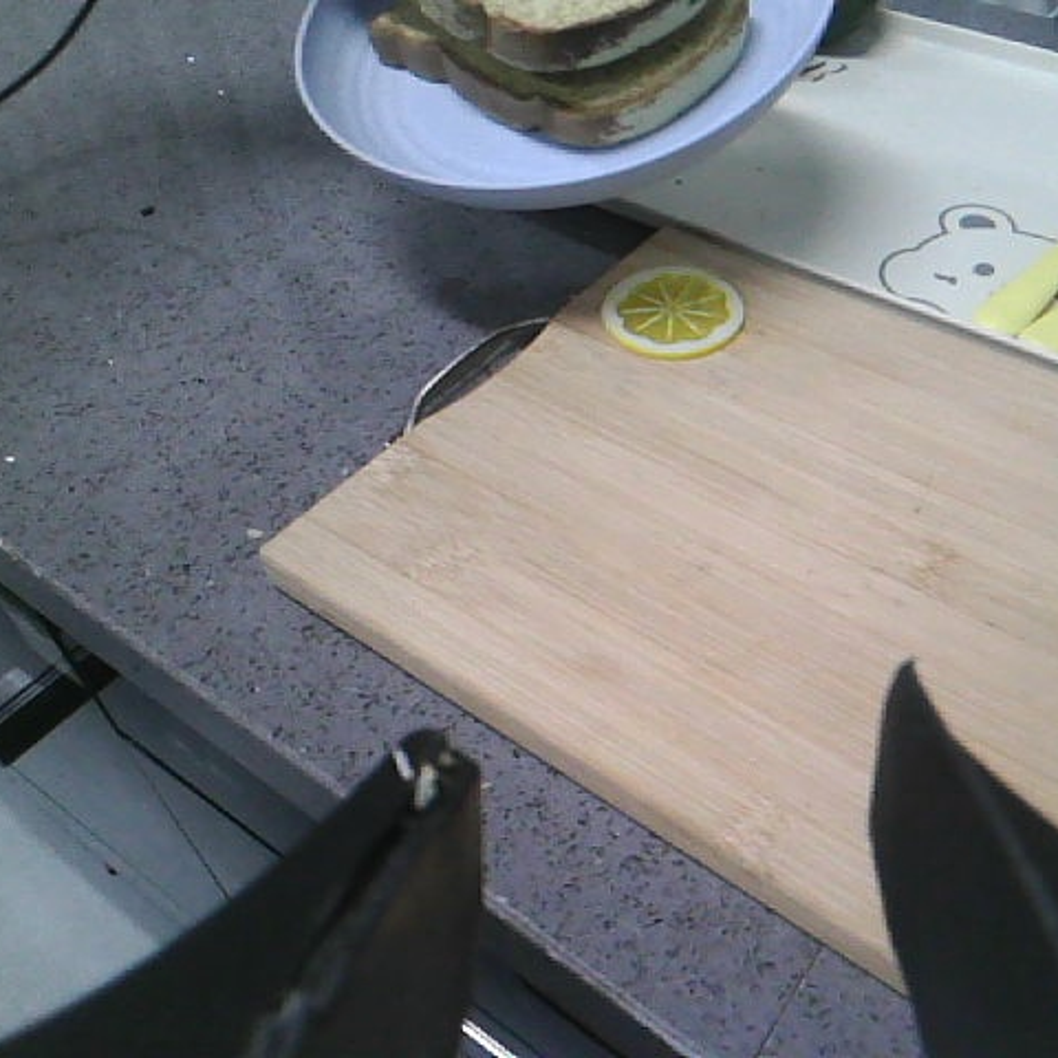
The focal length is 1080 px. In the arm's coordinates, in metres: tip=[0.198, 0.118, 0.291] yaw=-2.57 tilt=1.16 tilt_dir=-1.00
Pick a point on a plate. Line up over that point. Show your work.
Plate: pixel (391, 111)
Going straight down, the gripper lands: below the picture
Error right in the picture ≈ -0.111 m
Error up in the picture ≈ 0.389 m
Picture right, in the arm's axes = (cos(yaw), sin(yaw)) = (cos(-2.57), sin(-2.57)) = (-0.841, -0.541)
Picture up, in the arm's axes = (-sin(yaw), cos(yaw)) = (0.541, -0.841)
Move = error right × picture right + error up × picture up = -0.111 × (-0.841, -0.541) + 0.389 × (0.541, -0.841) = (0.304, -0.267) m
Goal = tip + move = (0.198, 0.118) + (0.304, -0.267) = (0.502, -0.149) m
Distance to move = √(0.304² + (-0.267)²) = 0.405 m
Lined up before moving (within 0.02 m)? 0.405 ≥ 0.02, so no
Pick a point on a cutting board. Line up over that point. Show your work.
Cutting board: pixel (876, 552)
Going straight down, the gripper lands: below the picture
Error right in the picture ≈ 0.069 m
Error up in the picture ≈ 0.183 m
Picture right, in the arm's axes = (cos(yaw), sin(yaw)) = (cos(-2.57), sin(-2.57)) = (-0.841, -0.541)
Picture up, in the arm's axes = (-sin(yaw), cos(yaw)) = (0.541, -0.841)
Move = error right × picture right + error up × picture up = 0.069 × (-0.841, -0.541) + 0.183 × (0.541, -0.841) = (0.041, -0.191) m
Goal = tip + move = (0.198, 0.118) + (0.041, -0.191) = (0.239, -0.073) m
Distance to move = √(0.041² + (-0.191)²) = 0.195 m
Lined up before moving (within 0.02 m)? 0.195 ≥ 0.02, so no
